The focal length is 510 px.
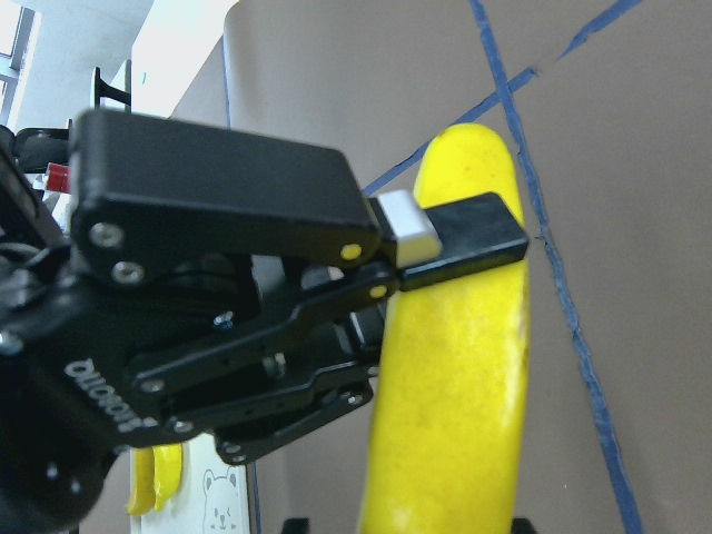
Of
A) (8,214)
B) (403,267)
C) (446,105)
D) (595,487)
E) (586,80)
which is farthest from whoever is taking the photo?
(446,105)

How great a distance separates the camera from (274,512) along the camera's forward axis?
52.2 cm

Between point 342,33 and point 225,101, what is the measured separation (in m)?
0.277

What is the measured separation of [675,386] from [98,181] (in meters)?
0.274

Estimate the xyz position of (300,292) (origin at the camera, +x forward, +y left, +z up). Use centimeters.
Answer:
(13.1, 1.4, -0.7)

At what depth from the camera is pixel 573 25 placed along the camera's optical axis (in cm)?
32.3

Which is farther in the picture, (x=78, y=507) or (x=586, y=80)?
(x=586, y=80)

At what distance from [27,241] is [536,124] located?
0.294 meters

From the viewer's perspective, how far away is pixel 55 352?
4.76 inches

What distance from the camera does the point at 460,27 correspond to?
0.398 m

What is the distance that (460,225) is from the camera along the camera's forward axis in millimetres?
139

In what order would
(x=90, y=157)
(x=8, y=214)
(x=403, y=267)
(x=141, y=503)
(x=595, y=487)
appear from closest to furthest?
(x=90, y=157), (x=403, y=267), (x=8, y=214), (x=595, y=487), (x=141, y=503)

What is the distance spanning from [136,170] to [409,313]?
74mm

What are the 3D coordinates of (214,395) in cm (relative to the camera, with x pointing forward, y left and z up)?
(15.0, 4.2, -3.8)

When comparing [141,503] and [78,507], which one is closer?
[78,507]

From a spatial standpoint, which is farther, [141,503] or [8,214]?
[141,503]

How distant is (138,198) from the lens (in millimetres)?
98

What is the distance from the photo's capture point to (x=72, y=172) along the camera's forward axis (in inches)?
4.09

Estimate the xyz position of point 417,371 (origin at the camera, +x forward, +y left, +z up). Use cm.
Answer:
(13.0, -1.5, -2.7)

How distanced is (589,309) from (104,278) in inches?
10.44

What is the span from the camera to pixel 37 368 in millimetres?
123

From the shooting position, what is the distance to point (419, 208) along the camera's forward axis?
13.6 cm

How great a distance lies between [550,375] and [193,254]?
0.850 feet
